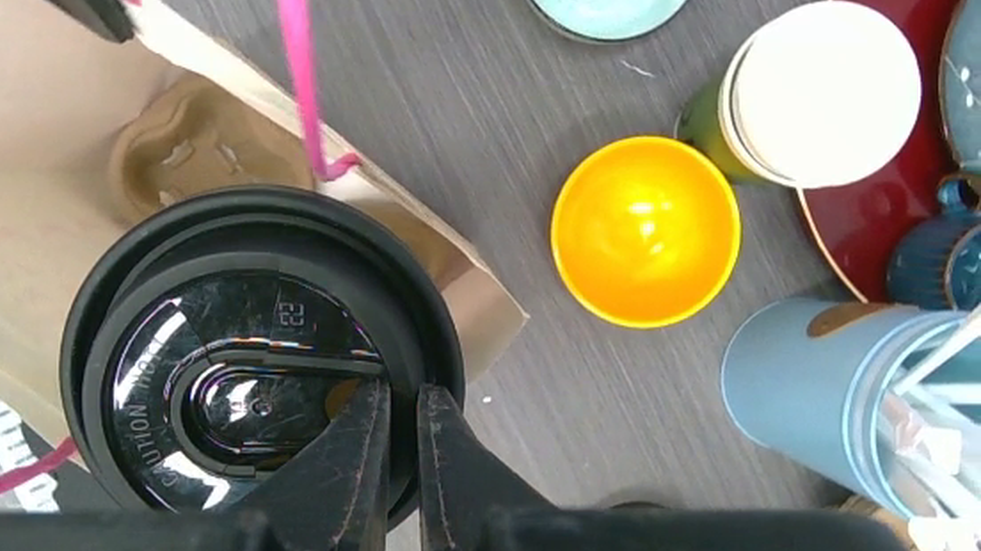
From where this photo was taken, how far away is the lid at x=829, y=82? 33.5 cm
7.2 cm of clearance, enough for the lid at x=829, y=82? no
